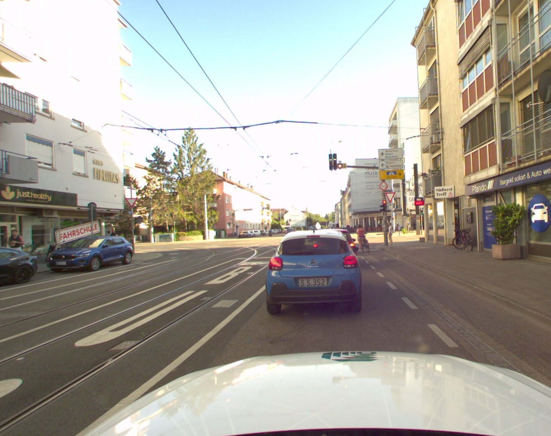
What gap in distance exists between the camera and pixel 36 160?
20.3m

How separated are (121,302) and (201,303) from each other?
188 cm

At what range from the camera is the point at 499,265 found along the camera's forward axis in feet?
28.6

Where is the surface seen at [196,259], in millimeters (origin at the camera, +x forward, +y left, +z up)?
(19288, 3959, -2198)

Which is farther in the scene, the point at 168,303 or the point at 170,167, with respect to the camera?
the point at 170,167

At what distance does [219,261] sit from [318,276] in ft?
38.5

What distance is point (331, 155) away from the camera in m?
22.9

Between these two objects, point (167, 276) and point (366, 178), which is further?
point (366, 178)

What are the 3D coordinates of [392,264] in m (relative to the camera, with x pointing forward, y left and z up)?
(12.46, -4.66, -1.81)

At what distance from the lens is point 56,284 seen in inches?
510

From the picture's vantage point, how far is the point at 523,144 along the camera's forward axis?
9.80 metres

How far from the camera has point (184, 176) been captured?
67.2 meters

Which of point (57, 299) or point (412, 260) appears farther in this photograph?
point (412, 260)

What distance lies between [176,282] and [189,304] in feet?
11.3

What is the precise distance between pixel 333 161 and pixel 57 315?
723 inches

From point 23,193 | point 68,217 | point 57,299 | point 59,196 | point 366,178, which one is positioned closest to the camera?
point 57,299

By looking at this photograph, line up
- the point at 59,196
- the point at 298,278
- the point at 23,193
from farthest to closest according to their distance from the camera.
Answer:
the point at 59,196 → the point at 23,193 → the point at 298,278

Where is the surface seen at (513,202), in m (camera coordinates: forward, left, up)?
(9.64, -7.84, 0.51)

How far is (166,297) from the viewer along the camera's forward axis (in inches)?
330

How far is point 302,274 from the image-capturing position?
5671 millimetres

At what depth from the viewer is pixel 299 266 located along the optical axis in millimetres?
5741

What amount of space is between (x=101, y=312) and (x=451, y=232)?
644 inches

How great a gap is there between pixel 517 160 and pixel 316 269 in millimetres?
8014
